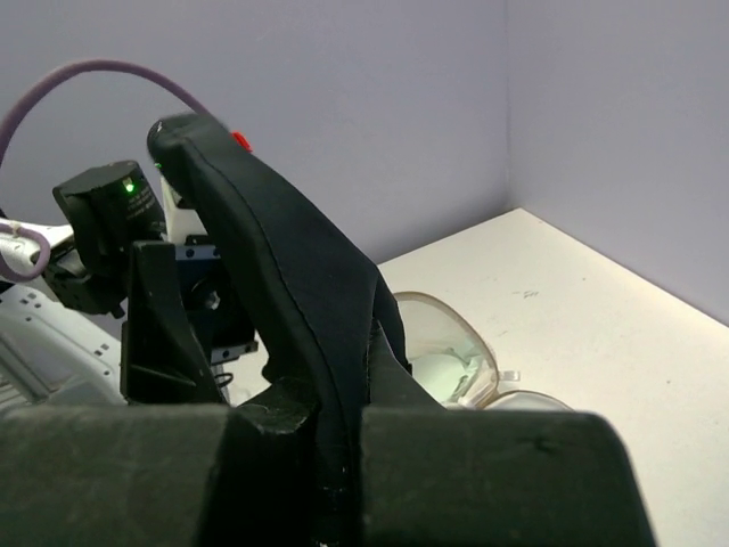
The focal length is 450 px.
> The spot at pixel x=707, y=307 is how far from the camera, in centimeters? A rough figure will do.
67 centimeters
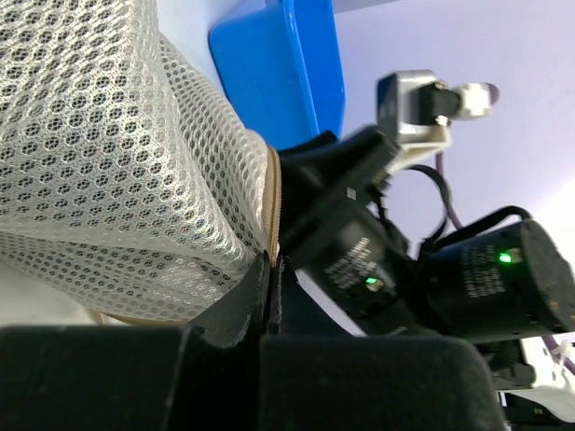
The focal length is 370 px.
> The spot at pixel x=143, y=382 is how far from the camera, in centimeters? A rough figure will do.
3 centimeters
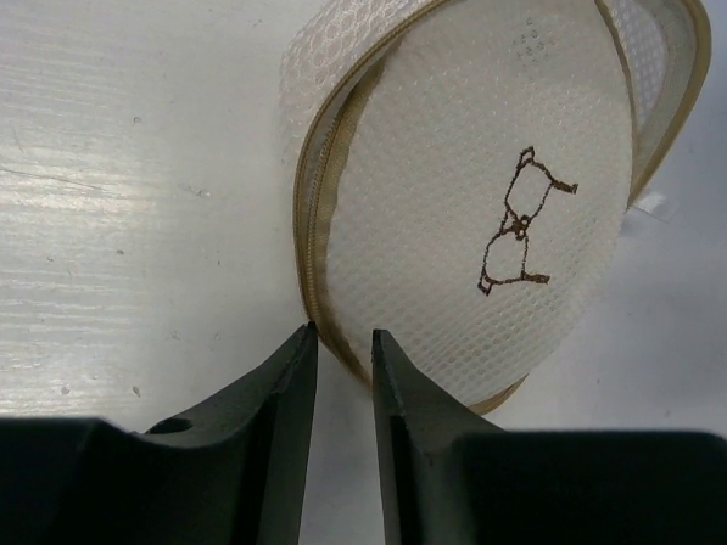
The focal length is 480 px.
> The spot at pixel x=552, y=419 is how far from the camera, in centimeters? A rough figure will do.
24 centimeters
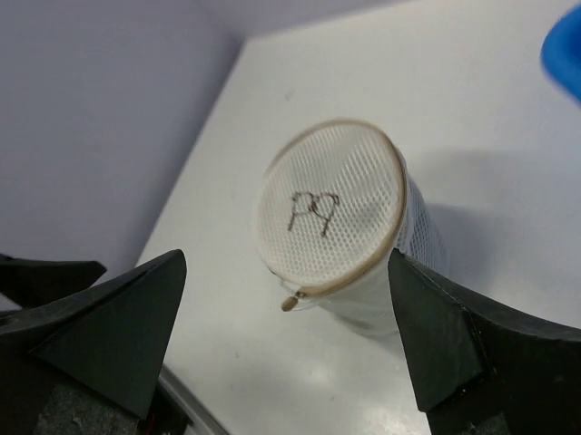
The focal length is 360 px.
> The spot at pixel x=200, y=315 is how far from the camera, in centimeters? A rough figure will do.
59 centimeters
